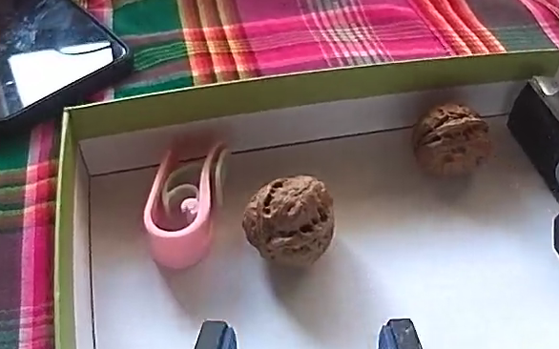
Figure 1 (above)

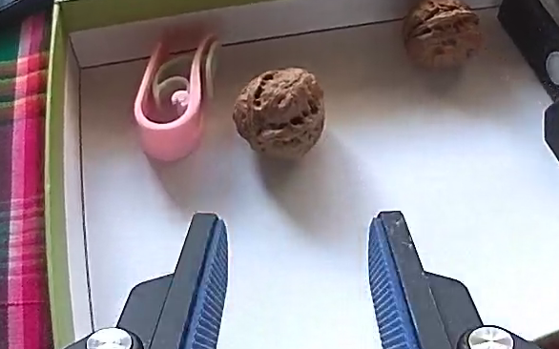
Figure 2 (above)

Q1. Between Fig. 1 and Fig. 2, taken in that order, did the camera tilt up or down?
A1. Down.

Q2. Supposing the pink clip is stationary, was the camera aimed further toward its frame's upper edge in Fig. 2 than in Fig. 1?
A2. No.

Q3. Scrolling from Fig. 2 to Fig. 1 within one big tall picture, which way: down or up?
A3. Up.

